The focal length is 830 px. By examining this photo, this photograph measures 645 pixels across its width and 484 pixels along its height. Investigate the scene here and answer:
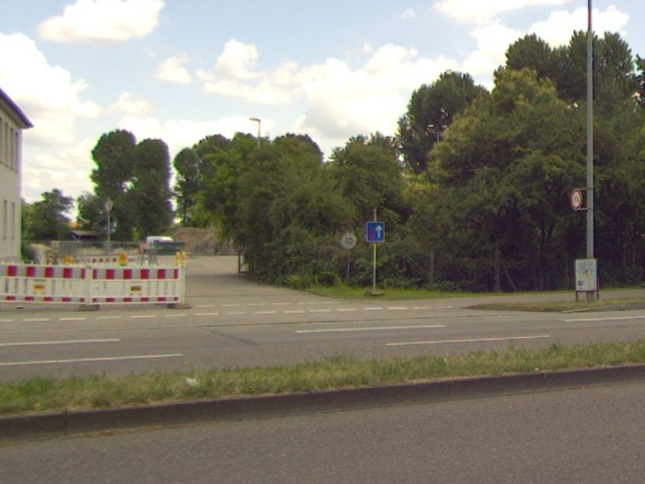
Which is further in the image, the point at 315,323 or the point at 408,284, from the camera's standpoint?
the point at 408,284

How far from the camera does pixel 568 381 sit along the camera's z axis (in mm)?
7555

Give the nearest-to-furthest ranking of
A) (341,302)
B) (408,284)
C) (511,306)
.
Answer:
(511,306) → (341,302) → (408,284)

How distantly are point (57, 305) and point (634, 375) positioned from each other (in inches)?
616

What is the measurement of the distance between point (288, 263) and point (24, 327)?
20.8m

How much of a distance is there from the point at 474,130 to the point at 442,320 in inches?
730

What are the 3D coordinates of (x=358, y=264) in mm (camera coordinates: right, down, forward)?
(1506, 865, 33595)

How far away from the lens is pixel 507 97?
114 ft

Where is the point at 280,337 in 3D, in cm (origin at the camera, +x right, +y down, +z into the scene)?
(-58, 138, 1299)

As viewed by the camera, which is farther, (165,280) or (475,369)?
(165,280)

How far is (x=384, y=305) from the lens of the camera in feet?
66.1

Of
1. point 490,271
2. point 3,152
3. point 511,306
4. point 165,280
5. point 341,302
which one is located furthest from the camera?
point 3,152

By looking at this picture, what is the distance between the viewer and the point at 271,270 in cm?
3634

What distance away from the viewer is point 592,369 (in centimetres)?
778

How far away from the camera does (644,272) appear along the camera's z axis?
3343cm

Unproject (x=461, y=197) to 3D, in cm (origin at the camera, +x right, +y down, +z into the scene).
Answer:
(523, -161, 3117)

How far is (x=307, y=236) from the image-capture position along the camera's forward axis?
119ft

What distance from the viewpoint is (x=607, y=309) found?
692 inches

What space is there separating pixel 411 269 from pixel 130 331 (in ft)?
64.3

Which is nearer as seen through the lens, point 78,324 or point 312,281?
point 78,324

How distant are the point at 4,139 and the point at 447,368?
43.3 m

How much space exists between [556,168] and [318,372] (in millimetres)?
25329

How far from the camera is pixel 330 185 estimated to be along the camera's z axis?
37.3 m
